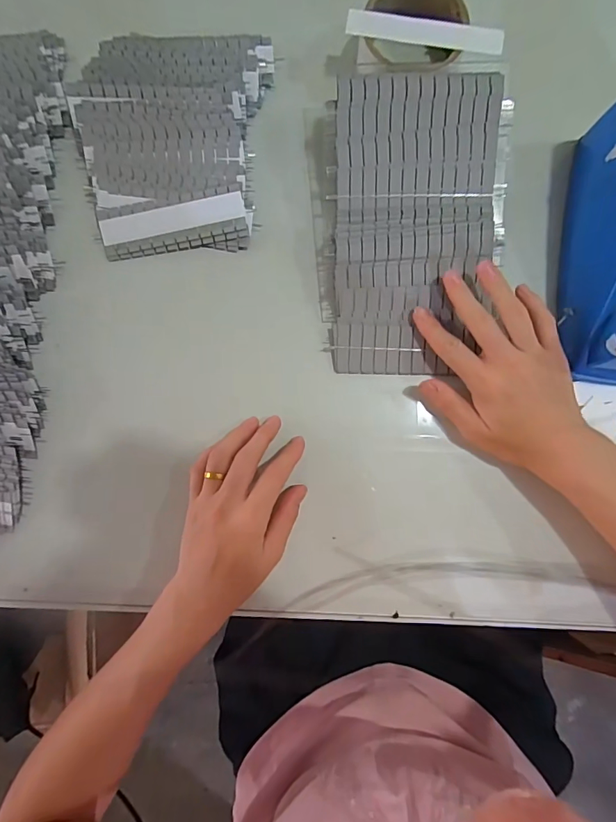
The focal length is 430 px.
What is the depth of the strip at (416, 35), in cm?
34.1
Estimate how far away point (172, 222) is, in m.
0.37
